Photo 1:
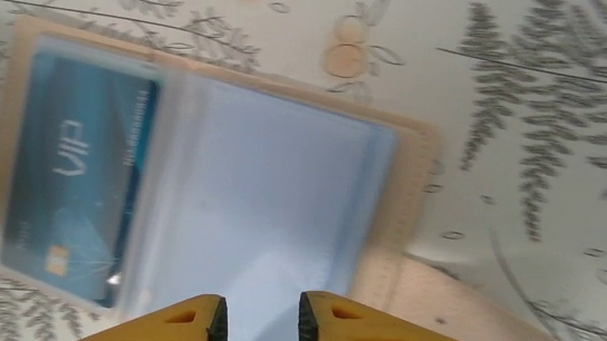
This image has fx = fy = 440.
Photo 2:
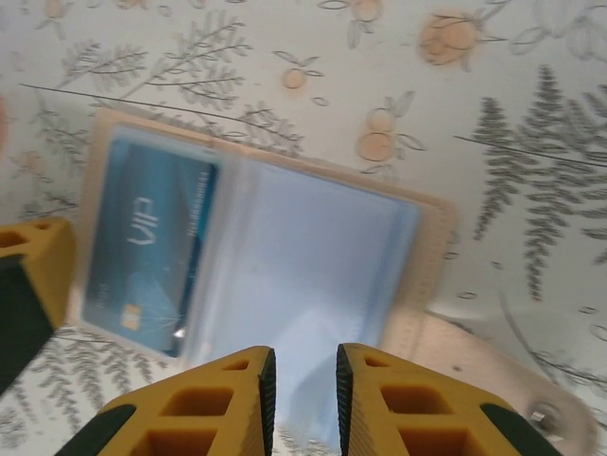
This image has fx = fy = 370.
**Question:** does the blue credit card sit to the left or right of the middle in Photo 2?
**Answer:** Left.

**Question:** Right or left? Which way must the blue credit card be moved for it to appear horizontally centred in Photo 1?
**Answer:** Right.

